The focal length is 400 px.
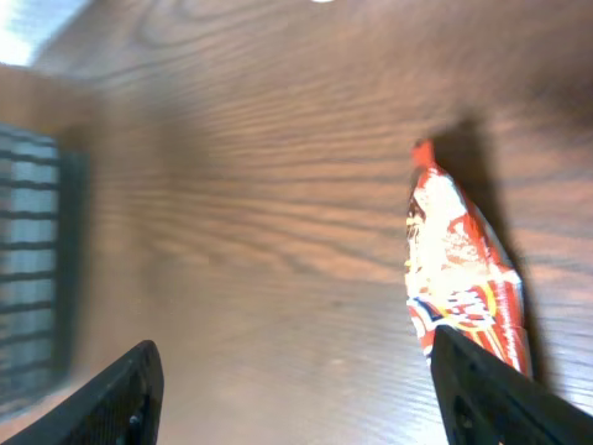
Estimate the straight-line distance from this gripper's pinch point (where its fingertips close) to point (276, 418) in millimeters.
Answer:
215

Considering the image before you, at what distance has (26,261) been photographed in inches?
18.26

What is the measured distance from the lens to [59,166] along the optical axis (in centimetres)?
49.5

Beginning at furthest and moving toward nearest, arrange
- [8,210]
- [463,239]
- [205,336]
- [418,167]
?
1. [8,210]
2. [205,336]
3. [418,167]
4. [463,239]

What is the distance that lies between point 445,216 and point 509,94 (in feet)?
0.222

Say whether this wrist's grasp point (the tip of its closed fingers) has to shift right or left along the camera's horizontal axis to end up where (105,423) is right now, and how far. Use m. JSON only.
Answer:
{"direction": "left", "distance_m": 0.027}

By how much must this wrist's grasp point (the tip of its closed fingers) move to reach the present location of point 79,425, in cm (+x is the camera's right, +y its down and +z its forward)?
(-2.8, -0.6, -3.9)

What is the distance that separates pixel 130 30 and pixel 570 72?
0.446 metres

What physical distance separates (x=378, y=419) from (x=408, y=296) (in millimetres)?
75

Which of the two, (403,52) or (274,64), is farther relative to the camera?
(274,64)

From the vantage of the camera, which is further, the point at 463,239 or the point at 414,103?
the point at 414,103

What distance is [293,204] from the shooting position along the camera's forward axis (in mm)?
281

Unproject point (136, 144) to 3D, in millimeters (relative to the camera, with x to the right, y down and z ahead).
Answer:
(-176, -86, 434)

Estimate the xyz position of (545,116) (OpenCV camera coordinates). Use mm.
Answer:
(113, -48, 185)

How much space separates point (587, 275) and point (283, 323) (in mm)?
179

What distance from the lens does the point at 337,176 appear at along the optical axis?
257 mm

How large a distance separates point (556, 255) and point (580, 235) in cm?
1.2

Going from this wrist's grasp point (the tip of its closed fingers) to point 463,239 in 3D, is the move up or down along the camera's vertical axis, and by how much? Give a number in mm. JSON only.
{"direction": "up", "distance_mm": 27}

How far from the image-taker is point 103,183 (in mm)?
484

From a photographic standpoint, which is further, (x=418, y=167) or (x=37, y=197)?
(x=37, y=197)

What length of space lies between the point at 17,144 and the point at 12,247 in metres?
0.122

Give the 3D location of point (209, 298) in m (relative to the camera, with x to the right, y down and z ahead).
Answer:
(-0.074, 0.064, 0.338)

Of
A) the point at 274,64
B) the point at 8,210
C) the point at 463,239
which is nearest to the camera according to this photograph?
the point at 463,239

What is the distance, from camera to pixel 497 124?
0.648ft

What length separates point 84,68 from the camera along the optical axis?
542 mm

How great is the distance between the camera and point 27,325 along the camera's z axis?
0.465 m

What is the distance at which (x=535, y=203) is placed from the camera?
18.6cm
